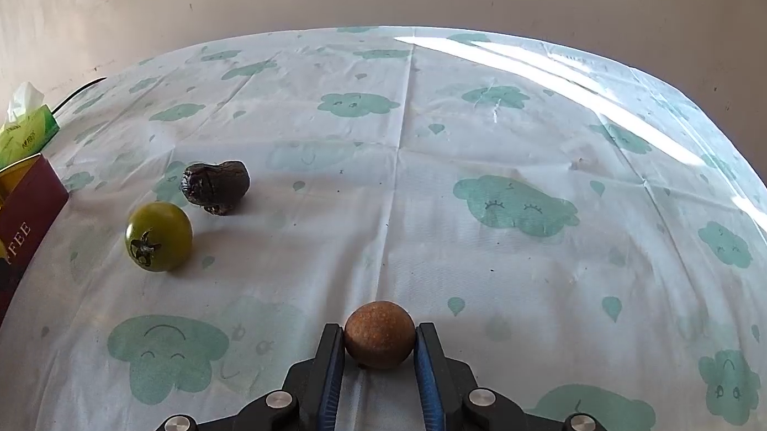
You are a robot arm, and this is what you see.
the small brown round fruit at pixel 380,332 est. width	0.023 m
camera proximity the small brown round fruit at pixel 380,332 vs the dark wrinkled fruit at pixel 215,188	The small brown round fruit
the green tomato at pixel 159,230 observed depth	0.136 m
